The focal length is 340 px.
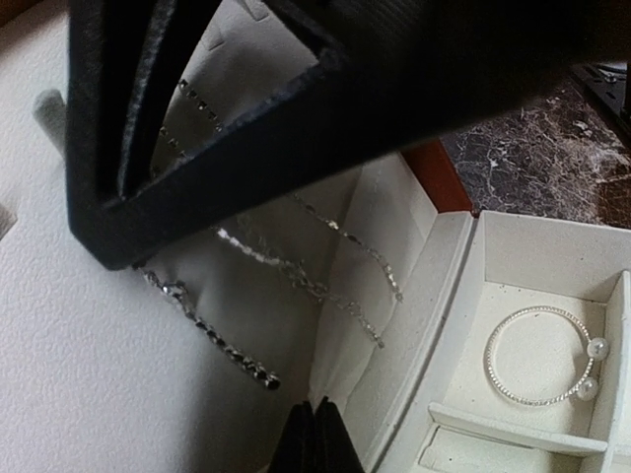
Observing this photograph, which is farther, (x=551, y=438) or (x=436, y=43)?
(x=551, y=438)

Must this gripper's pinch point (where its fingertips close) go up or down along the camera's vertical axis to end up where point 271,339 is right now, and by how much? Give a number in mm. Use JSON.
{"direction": "up", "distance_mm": 26}

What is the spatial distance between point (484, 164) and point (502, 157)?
0.060 ft

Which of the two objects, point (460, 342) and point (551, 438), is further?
point (460, 342)

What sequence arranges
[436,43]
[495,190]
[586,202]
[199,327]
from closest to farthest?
[436,43] → [199,327] → [586,202] → [495,190]

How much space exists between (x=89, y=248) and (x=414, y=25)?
0.227 feet

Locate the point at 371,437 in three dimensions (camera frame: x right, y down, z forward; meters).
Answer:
(0.021, 0.065, 0.097)

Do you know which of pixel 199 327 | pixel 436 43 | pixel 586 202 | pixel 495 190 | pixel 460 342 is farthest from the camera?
pixel 495 190

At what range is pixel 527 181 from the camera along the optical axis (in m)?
0.22

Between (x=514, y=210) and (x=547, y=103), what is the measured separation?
0.543 ft

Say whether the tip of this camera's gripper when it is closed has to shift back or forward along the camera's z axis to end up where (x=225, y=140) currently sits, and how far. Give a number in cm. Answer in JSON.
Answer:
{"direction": "back", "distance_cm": 5.2}

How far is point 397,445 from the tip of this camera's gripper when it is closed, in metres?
0.03

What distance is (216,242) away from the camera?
0.269 ft

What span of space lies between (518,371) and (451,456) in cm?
5.5

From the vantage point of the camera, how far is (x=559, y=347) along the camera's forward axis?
0.449 feet

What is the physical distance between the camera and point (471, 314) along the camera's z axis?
6.31 inches

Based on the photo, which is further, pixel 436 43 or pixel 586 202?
pixel 586 202

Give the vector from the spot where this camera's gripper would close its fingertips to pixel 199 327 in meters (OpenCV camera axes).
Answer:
(-0.030, -0.031, -0.012)

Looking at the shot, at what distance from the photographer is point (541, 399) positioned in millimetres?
125

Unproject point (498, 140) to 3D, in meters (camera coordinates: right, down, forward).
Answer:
(0.172, -0.088, 0.263)

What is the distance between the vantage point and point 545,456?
105 millimetres

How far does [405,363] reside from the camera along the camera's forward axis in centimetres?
10.7

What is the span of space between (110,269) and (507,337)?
18.1 cm

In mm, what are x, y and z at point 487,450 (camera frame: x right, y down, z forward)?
(85, 100, 121)

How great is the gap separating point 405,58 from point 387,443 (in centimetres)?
10.9

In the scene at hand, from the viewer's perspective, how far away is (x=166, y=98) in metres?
0.05

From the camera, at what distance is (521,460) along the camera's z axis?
0.11 m
